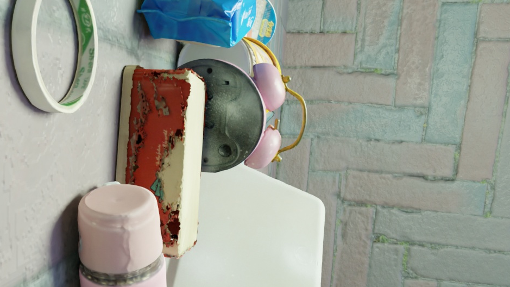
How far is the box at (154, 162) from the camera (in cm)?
46.3
